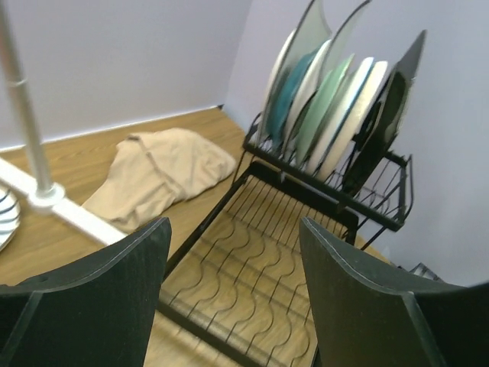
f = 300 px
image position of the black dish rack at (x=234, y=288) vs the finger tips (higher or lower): lower
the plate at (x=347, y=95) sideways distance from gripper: 0.136m to the right
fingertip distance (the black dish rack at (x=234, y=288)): 0.410m
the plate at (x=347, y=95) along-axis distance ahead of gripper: 0.256m
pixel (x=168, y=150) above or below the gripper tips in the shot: above
